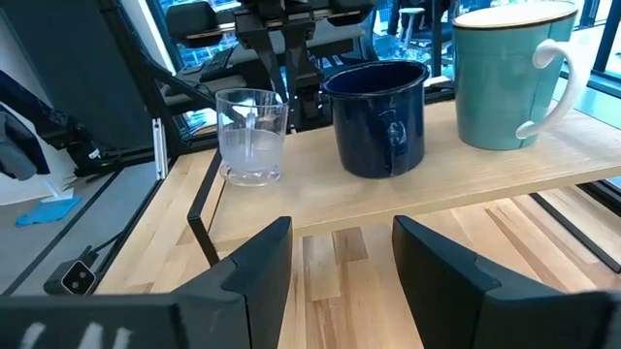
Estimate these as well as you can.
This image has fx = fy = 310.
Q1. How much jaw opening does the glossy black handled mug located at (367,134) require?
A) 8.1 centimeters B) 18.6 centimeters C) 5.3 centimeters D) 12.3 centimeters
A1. A

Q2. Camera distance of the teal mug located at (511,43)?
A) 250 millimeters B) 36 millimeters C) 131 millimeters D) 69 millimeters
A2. A

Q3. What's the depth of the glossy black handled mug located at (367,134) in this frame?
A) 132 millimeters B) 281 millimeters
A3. B

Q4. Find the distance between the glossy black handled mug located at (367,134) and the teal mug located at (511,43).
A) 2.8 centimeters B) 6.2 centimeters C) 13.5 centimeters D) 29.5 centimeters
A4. C

